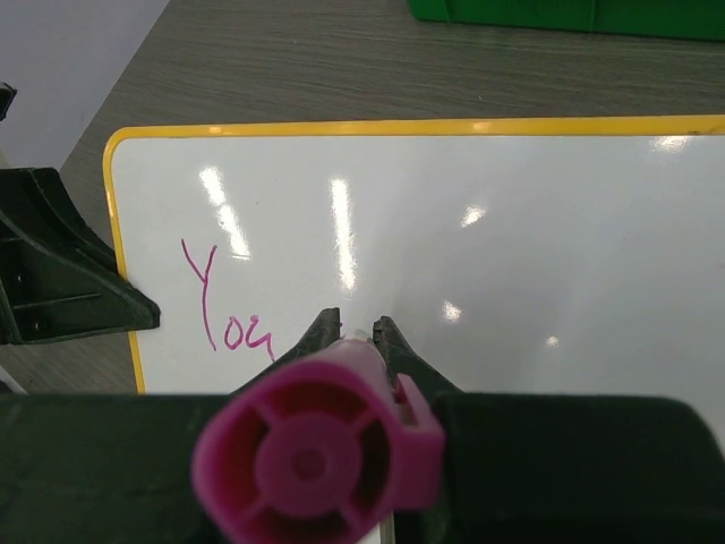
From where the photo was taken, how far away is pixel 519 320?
0.534ft

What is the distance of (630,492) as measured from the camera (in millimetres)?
30

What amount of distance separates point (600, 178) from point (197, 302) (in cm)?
20.1

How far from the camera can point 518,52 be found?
369mm

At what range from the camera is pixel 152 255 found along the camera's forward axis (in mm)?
251

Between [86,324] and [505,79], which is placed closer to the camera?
[86,324]

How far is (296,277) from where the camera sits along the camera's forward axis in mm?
207

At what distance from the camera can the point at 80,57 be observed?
61.1 cm

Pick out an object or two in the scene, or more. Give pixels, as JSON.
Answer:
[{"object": "pink marker", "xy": [306, 459]}]

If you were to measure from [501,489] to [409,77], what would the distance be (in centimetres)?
42.6

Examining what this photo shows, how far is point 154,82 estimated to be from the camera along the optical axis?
1.894 ft

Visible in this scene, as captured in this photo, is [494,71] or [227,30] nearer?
[494,71]

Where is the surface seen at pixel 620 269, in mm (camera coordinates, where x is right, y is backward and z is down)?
(83, -143, -1)

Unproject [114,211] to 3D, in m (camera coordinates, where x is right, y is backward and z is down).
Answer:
(-0.144, -0.255, -0.035)

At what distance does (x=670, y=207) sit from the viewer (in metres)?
0.133

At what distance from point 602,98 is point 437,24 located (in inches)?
6.81

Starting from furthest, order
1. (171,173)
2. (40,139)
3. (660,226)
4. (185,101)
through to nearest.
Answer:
(40,139) → (185,101) → (171,173) → (660,226)

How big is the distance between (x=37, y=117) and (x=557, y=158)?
2.295 ft
